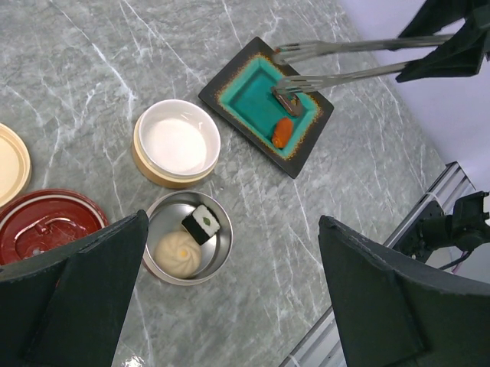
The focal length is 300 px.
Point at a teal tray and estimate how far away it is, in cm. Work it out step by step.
Pixel: (237, 93)
Endpoints: (225, 65), (315, 141)
Size in pixels = √((315 − 225)² + (141 − 65)²) = 118 px
True size ≈ 20.7 cm
Distance = focal length × true size / size in pixels = 300 × 20.7 / 118 = 52.6 cm
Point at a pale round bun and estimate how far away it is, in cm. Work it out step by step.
Pixel: (178, 251)
Endpoints: (161, 238), (194, 271)
Size in pixels = √((194 − 161)² + (271 − 238)²) = 47 px
True size ≈ 5.7 cm
Distance = focal length × true size / size in pixels = 300 × 5.7 / 47 = 36.4 cm
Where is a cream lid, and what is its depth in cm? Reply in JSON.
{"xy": [14, 154], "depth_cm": 34.2}
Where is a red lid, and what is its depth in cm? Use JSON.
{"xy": [44, 219], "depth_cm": 33.8}
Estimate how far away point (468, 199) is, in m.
0.546
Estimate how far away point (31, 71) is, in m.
0.386
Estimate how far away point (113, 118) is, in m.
0.416
